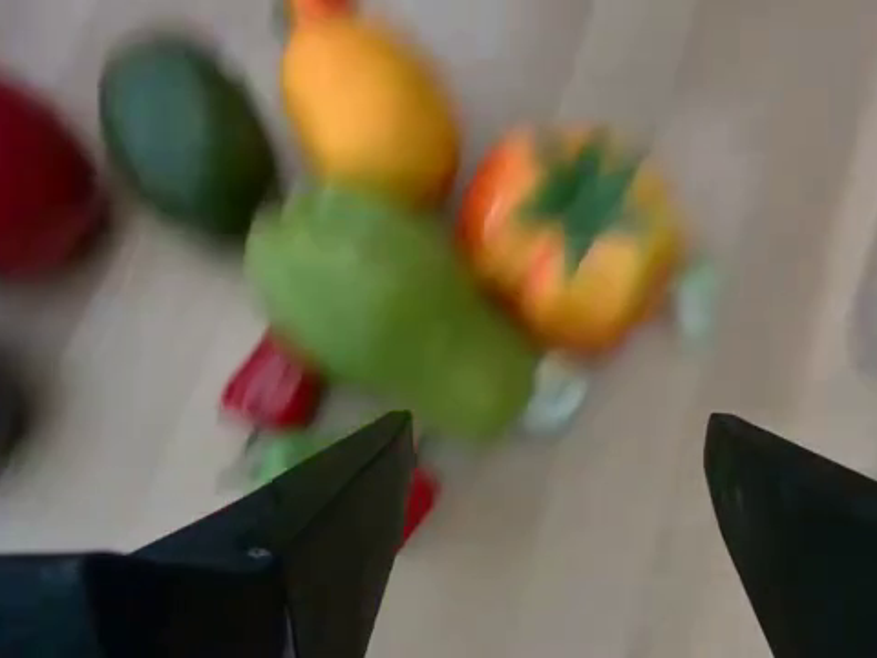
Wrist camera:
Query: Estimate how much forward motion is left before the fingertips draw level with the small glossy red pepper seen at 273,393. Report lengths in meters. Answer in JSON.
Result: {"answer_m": 0.088}
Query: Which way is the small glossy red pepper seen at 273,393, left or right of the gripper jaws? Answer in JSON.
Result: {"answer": "left"}
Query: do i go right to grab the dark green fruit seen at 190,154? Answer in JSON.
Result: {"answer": false}
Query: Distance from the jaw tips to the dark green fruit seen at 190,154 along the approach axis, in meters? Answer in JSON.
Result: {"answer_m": 0.103}
